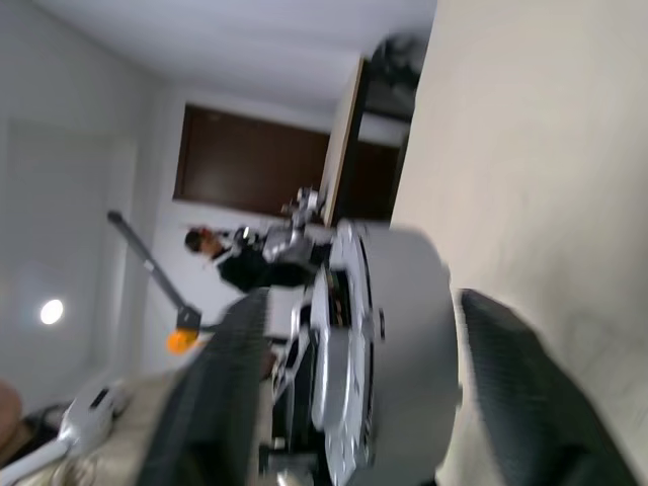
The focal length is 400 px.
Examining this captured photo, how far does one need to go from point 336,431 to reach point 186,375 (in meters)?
0.053

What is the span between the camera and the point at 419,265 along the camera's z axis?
10.8cm

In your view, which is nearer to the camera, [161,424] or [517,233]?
[161,424]

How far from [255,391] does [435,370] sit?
4.2cm

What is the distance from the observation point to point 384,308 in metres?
0.097

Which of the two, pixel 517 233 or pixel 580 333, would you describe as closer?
pixel 580 333

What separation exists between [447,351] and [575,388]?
2.8cm

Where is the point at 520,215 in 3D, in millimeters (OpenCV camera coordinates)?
(138, -18, 271)

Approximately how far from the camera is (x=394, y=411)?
91mm

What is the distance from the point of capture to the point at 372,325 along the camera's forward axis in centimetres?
9.4

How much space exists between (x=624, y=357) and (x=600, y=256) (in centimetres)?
5.0

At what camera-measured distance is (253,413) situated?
8.1cm

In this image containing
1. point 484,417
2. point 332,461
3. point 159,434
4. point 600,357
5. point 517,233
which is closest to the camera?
point 159,434

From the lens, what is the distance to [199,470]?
0.065m

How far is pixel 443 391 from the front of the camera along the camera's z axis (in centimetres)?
9.4

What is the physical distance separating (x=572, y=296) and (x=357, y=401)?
173 mm

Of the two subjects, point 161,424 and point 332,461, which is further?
point 332,461

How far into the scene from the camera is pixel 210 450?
0.214ft

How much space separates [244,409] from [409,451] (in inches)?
1.72

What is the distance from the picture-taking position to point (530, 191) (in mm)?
265

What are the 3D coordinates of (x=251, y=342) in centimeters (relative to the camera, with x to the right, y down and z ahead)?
(-1.4, 2.1, 8.4)

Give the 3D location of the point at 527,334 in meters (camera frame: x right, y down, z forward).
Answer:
(0.042, 0.019, 0.080)

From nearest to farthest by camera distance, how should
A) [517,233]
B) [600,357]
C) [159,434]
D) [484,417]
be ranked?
[159,434]
[484,417]
[600,357]
[517,233]
